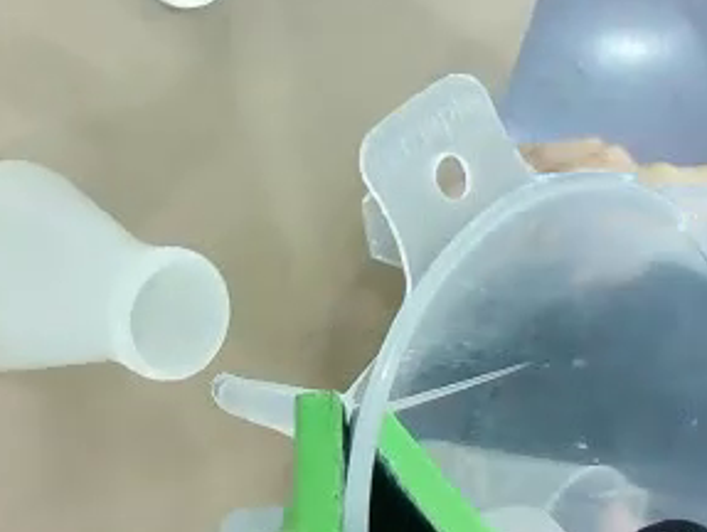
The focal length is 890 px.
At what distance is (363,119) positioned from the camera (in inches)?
23.54

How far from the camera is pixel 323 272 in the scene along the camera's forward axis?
0.587 meters

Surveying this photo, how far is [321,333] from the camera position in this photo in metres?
0.591

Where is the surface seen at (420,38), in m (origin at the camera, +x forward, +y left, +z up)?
(0.632, -0.049, 0.165)

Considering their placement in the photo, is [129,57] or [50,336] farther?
[129,57]

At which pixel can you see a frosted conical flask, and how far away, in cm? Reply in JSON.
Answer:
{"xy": [40, 277], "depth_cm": 33.2}

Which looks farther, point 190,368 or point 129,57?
point 129,57

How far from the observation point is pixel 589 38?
2427 millimetres

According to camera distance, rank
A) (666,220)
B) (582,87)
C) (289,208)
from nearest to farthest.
1. (666,220)
2. (289,208)
3. (582,87)

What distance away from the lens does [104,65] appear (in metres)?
0.459

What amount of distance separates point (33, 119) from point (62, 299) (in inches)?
6.00

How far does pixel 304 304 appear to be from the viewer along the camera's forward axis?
57.8 centimetres

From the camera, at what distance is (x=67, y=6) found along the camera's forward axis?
43.9cm

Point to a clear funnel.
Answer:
(570,358)

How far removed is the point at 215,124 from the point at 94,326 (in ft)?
0.764

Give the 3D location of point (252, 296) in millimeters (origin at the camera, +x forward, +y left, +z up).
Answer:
(547, 62, -19)

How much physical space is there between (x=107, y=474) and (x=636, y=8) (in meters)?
2.528

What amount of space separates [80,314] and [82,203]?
0.092 meters

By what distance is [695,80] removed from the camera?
9.735 feet
